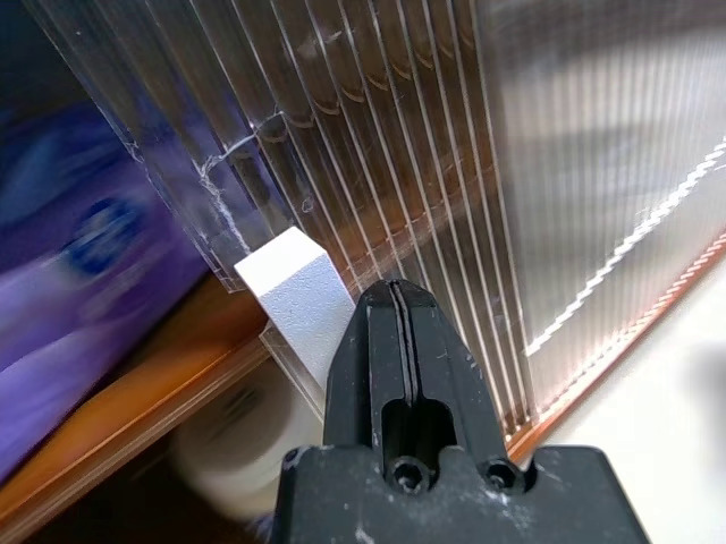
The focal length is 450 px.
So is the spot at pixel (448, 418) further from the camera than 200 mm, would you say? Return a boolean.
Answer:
False
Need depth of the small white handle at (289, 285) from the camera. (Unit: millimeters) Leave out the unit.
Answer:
96
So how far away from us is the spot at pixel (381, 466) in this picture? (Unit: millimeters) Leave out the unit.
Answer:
63
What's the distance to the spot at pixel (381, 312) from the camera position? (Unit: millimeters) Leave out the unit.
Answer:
91
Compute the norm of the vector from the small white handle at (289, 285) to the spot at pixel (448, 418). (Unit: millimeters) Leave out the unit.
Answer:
44
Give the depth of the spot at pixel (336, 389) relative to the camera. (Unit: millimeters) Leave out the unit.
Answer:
77
